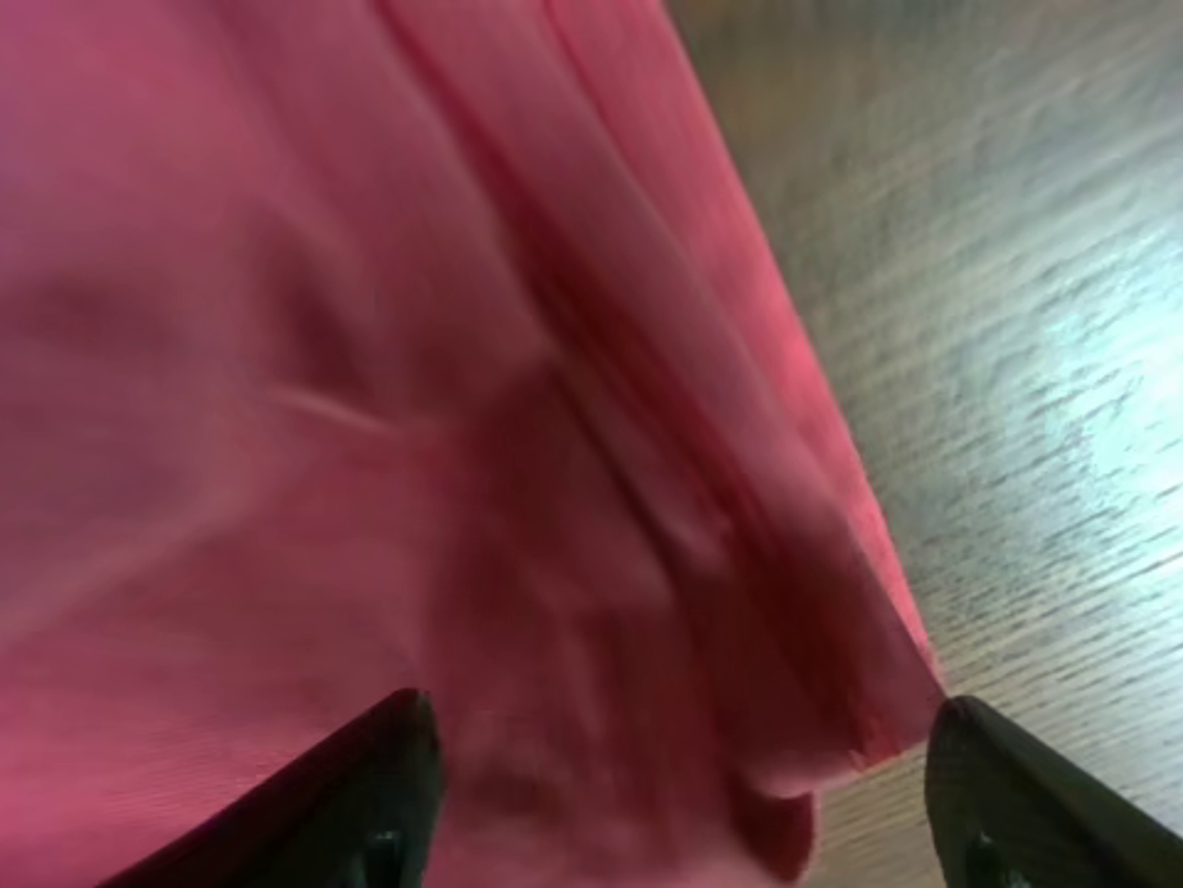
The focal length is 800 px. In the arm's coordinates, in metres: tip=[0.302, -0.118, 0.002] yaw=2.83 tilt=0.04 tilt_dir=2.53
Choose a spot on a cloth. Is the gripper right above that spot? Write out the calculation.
Cloth: at (375, 427)
Spot straight below the gripper: (678, 648)
Error right in the image ~ -0.037 m
Error up in the image ~ 0.032 m
Image right, in the arm's axes = (cos(yaw), sin(yaw)) = (cos(2.83), sin(2.83)) = (-0.952, 0.307)
Image up, in the arm's axes = (-sin(yaw), cos(yaw)) = (-0.307, -0.952)
Move = error right * image right + error up * image up = -0.037 * (-0.952, 0.307) + 0.032 * (-0.307, -0.952) = (0.025, -0.042) m
Goal = tip + move = (0.302, -0.118) + (0.025, -0.042) = (0.327, -0.160) m
Length of the move = sqrt(0.025**2 + (-0.042)**2) = 0.049 m
Lined up (within 0.02 m)? 0.049 >= 0.02, so no
